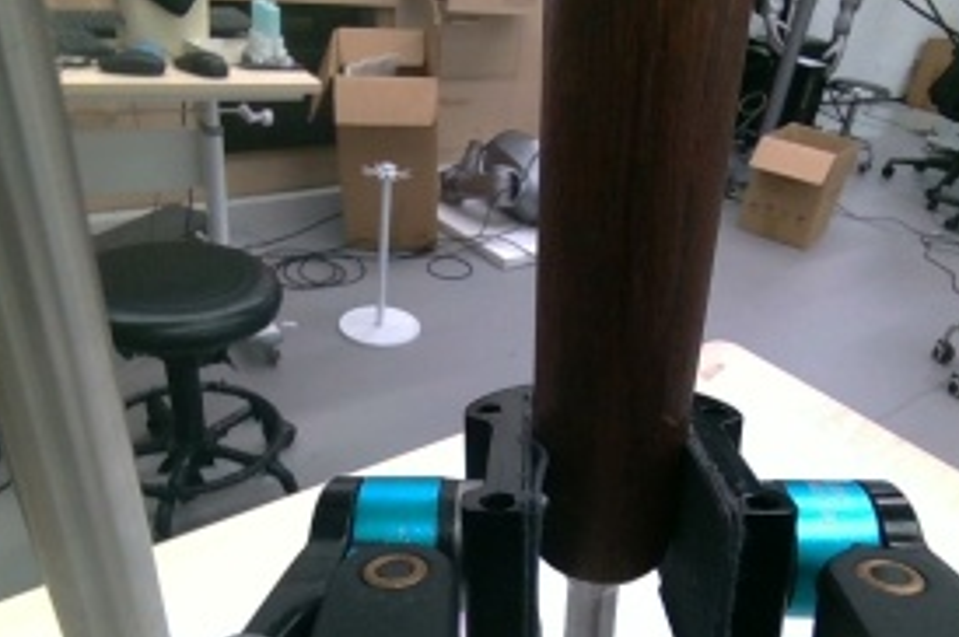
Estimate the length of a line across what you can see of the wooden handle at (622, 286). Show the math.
Physical size: about 1.8 cm
Edges: (540, 280), (704, 293)
Apparent size = sqrt((704 - 540)^2 + (293 - 280)^2) = 165 px
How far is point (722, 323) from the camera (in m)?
2.317
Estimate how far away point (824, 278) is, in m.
2.726
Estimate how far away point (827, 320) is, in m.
2.449
